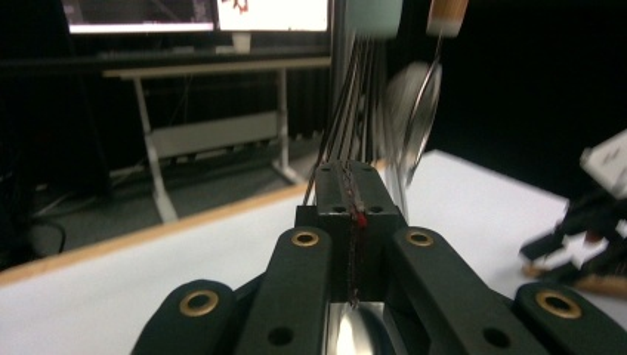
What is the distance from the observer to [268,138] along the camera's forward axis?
1.911 metres

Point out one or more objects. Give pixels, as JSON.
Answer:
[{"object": "strainer", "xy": [410, 111]}, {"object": "whisk wires", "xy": [348, 111]}]

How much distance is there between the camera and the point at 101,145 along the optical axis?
1427 mm

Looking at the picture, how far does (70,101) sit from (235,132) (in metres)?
0.743

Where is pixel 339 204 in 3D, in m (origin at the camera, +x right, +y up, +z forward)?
(0.007, -0.007, 0.086)

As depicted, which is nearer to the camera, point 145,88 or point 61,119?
point 61,119

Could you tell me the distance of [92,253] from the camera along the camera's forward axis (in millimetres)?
444

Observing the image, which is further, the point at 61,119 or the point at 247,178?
the point at 247,178

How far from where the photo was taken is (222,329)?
0.050 meters

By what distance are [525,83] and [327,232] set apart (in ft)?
4.478

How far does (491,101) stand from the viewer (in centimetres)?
126.4

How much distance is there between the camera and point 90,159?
146.3 cm

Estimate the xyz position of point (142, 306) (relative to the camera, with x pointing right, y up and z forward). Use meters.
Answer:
(-0.180, -0.136, 0.336)

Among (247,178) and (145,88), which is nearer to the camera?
(145,88)

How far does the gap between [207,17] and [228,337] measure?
66.50 inches

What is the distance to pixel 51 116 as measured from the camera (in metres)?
1.449

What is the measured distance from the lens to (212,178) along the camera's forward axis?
6.616ft

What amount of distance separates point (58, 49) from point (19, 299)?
1305mm
